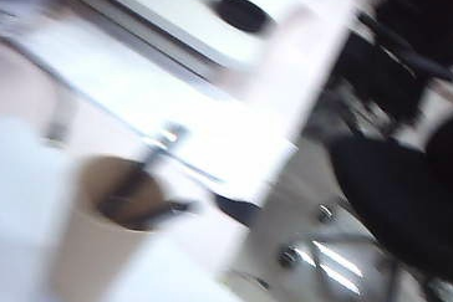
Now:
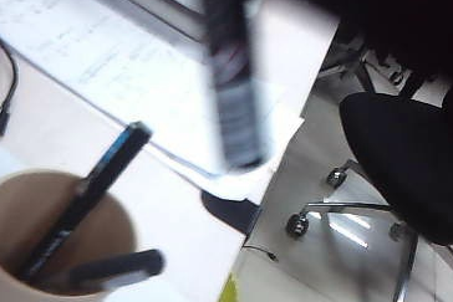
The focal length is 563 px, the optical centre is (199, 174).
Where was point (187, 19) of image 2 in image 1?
[198, 62]
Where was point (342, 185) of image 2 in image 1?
[331, 221]
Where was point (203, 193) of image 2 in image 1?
[212, 194]
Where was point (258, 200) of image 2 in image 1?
[257, 202]
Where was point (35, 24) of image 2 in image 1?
[78, 62]
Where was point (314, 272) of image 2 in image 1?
[303, 300]
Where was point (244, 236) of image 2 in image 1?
[244, 229]
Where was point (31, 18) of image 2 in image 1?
[75, 57]
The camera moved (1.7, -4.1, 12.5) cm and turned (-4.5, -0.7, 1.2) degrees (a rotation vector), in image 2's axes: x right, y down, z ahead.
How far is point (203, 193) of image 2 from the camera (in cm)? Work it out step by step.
Match in image 1: (212, 194)
Lens distortion: small
Without the rotation = (212, 194) rotated by (4.5, 0.7, -1.2) degrees = (219, 149)
Parallax in y = 149 - 193 = -44 px
Pixels from centre = 149 - 174 = -25 px
Depth = (focal length × move down - pixels from centre × move ahead) / parallax = (563 × (-4.1) - (-25) × 12.5) / (-44) = (-2308.3 - (-312.5)) / (-44) = -1995.8 / (-44) = 45.4 cm
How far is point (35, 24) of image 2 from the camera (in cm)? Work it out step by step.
Match in image 1: (78, 62)
Lens distortion: small
Without the rotation = (78, 62) rotated by (4.5, 0.7, -1.2) degrees = (80, 18)
Parallax in x = 80 - 35 = 45 px
Pixels from centre = 80 - 199 = -119 px
Depth = (focal length × move right - pixels from centre × move ahead) / parallax = (563 × 1.7 - (-119) × 12.5) / 45 = (957.1 - (-1487.5)) / 45 = 2444.6 / 45 = 54.3 cm
